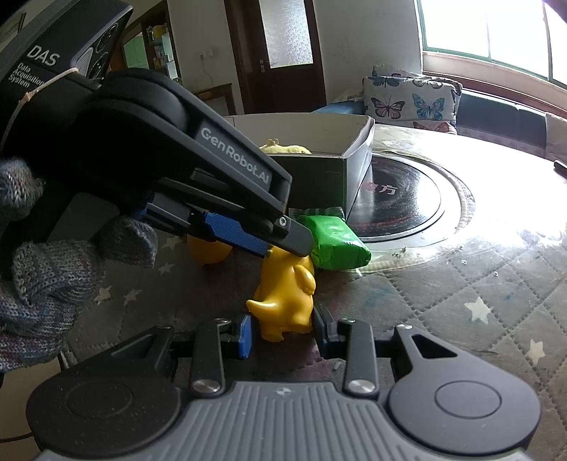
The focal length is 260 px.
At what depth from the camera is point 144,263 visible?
0.368 feet

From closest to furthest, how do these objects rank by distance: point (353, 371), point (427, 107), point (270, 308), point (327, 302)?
1. point (353, 371)
2. point (270, 308)
3. point (327, 302)
4. point (427, 107)

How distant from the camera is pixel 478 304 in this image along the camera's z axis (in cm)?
15.4

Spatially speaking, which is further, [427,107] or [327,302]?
[427,107]

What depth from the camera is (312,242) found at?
0.151 metres

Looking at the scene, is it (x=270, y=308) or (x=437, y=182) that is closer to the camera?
(x=270, y=308)

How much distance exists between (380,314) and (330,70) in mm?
2120

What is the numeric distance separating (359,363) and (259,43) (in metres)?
2.808

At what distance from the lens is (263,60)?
6.956 feet

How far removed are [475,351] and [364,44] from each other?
82.32 inches

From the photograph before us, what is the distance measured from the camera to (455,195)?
27.7 centimetres

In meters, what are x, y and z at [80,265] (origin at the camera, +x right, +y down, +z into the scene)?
(-0.087, 0.008, 0.088)

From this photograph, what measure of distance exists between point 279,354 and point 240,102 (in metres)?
2.604

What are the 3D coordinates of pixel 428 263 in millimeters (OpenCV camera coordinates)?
(120, 15, 195)

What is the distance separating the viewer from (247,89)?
2.162m

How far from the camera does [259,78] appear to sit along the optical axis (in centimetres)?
221.6

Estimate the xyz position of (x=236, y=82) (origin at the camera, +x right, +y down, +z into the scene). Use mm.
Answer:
(-458, -1556, 2145)

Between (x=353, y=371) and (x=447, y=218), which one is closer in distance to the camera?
(x=353, y=371)

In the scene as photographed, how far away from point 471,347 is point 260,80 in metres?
2.722

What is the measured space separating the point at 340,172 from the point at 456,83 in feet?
5.554

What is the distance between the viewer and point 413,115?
1289 mm

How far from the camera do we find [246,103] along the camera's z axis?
225.7 centimetres

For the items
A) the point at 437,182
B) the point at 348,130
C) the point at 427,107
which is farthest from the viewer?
the point at 427,107
